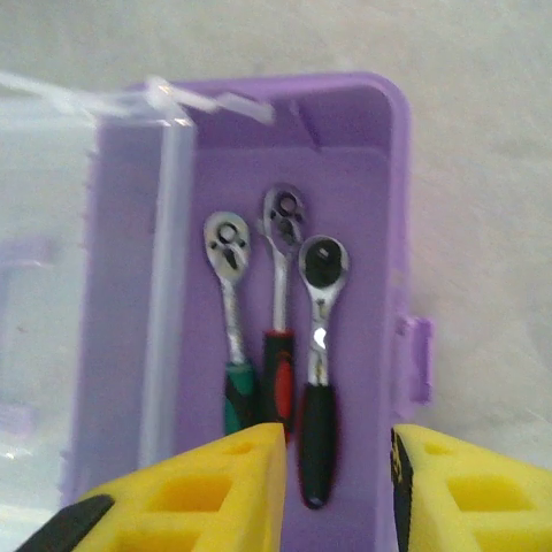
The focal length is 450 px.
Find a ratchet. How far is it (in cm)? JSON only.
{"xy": [324, 258], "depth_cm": 25.4}
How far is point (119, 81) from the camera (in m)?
0.309
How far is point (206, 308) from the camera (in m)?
0.281
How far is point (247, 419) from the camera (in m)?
0.253
